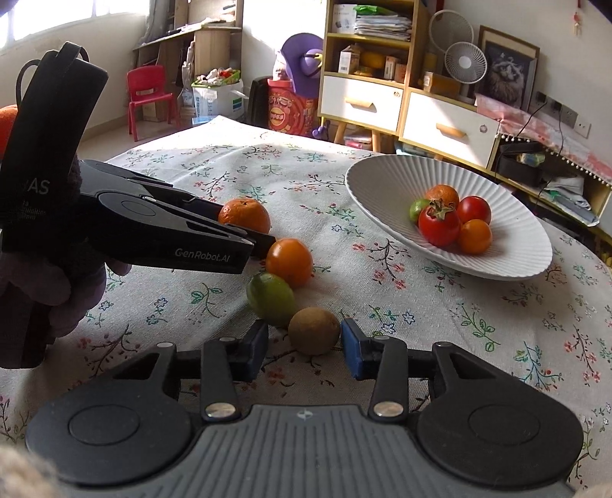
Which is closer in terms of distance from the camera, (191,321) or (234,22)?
(191,321)

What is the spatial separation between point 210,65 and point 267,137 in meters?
1.544

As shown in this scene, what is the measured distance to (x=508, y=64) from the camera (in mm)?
745

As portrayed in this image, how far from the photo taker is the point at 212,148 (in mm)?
389

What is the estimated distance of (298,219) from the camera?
255mm

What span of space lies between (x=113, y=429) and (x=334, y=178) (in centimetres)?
32.8

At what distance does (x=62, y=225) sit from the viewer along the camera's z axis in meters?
0.086

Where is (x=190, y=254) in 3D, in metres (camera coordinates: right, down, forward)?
(-0.051, -0.003, 0.120)

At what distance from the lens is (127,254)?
100mm

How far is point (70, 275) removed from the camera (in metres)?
0.106

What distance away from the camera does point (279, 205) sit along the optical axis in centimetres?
27.2

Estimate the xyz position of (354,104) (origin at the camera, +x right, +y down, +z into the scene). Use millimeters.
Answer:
(210, -651, 1047)

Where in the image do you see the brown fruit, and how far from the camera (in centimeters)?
[314,330], 14.2 centimeters

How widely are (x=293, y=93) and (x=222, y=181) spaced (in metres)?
1.172

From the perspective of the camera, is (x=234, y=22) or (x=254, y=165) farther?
(x=234, y=22)

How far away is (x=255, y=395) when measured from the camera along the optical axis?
5.22 inches

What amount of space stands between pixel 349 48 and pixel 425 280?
1.186 metres

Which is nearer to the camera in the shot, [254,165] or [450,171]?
[450,171]
